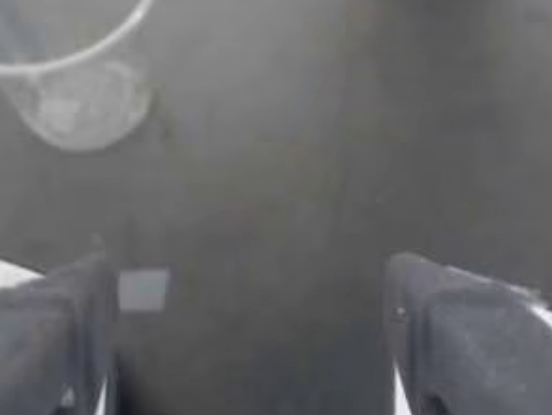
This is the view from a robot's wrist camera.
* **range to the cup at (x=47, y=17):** 533 mm
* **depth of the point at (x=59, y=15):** 536 mm
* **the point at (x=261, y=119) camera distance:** 520 mm
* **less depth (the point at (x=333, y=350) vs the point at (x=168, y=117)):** the point at (x=333, y=350)
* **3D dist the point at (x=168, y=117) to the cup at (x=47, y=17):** 70 mm
